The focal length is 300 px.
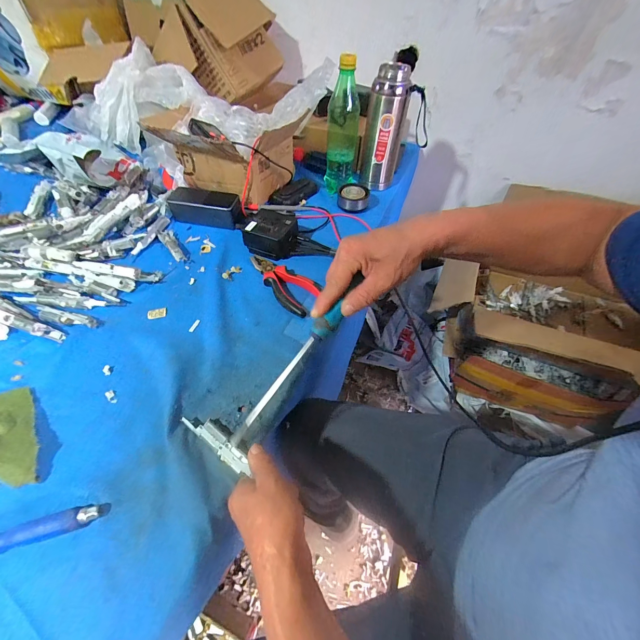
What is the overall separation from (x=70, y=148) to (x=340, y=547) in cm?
107.9

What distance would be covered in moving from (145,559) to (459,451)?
0.383m

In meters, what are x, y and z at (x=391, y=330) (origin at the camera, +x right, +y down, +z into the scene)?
(0.266, 0.038, 1.118)

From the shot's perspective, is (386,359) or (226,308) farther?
(386,359)

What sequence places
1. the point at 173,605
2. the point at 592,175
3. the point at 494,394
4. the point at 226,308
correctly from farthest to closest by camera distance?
the point at 494,394 > the point at 592,175 > the point at 226,308 > the point at 173,605

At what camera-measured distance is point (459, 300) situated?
816 millimetres

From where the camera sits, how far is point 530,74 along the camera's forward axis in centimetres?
69.3

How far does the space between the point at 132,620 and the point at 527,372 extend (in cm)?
96.0

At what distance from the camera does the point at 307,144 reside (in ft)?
2.334

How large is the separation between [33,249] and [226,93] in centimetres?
54.1

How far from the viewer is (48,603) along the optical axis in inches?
10.17

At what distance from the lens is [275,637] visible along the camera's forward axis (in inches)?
8.05

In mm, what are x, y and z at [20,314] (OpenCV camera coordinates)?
(-427, -8, 427)

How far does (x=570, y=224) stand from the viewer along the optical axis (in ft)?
1.040

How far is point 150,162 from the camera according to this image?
0.666 m

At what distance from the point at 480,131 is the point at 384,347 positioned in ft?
2.361

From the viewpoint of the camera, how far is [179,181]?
62.7 cm

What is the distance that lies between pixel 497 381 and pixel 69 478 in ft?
3.222

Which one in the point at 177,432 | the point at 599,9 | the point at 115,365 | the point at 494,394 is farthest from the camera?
the point at 494,394

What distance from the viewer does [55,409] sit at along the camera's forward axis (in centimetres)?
36.4

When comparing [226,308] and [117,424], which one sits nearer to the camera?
[117,424]

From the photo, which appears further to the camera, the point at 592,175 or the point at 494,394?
the point at 494,394

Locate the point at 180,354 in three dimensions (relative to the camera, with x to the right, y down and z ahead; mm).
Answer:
(-196, 48, 420)
